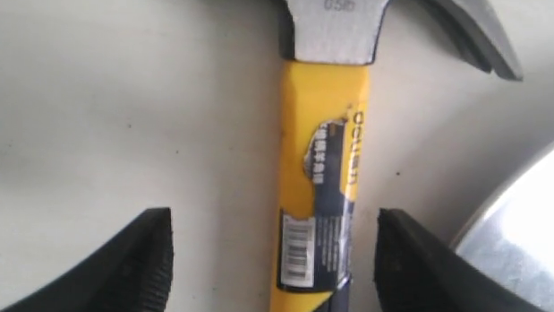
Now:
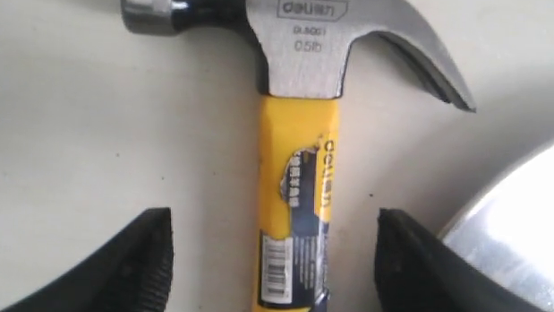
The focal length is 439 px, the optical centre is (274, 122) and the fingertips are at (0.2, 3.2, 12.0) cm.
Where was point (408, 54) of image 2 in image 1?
[448, 15]
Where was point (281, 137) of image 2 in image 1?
[307, 107]
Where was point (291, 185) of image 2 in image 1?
[315, 160]
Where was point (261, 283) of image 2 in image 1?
[281, 265]
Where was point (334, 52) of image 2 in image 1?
[368, 11]
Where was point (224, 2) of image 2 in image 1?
out of view
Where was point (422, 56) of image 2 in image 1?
[466, 16]
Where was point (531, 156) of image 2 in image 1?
out of view
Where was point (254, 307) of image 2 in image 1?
[273, 290]
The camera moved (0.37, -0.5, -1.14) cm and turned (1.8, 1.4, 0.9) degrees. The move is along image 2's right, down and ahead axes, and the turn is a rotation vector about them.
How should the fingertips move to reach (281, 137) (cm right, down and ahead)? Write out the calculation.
Match in image 1: (307, 107)
Lens distortion: small
Without the rotation = (307, 107) rotated by (-1.8, -1.4, -0.9) degrees = (296, 120)
Disparity in y = 120 - 137 = -17 px
Pixels from centre = 120 - 122 = -2 px
Depth = (focal length · move down - pixels from centre · move ahead) / disparity = (439 · (-0.5) - (-2) · (-1.14)) / (-17) = (-219.5 - 2.28) / (-17) = -221.78 / (-17) = 13.0 cm
Right of the camera = (x - centre x) · depth / focal length = (281 - 274) · 13.0 / 439 = 0.2 cm
Down from the camera = (y - centre y) · depth / focal length = (137 - 122) · 13.0 / 439 = 0.4 cm
Offset = (right, down, depth) - fingertips = (0.2, 0.4, 13.0) - (0.2, 3.2, 12.0) = (0.0, -2.8, 1.0) cm
Would the fingertips close on that exact spot? no
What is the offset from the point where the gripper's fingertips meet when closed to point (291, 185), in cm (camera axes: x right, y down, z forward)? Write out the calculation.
Match in image 1: (315, 160)
Lens distortion: small
Without the rotation = (315, 160) rotated by (-1.8, -1.4, -0.9) degrees = (305, 173)
Disparity in x = 305 - 291 = 14 px
Pixels from centre = 305 - 274 = 31 px
Depth = (focal length · move right - pixels from centre · move ahead) / disparity = (439 · 0.37 - 31 · (-1.14)) / 14 = (162.43 - (-35.34)) / 14 = 197.77 / 14 = 14.1 cm
Right of the camera = (x - centre x) · depth / focal length = (291 - 274) · 14.1 / 439 = 0.5 cm
Down from the camera = (y - centre y) · depth / focal length = (185 - 122) · 14.1 / 439 = 2.0 cm
Offset = (right, down, depth) - fingertips = (0.5, 2.0, 14.1) - (0.2, 3.2, 12.0) = (0.3, -1.2, 2.1) cm
Would the fingertips close on that exact spot? no
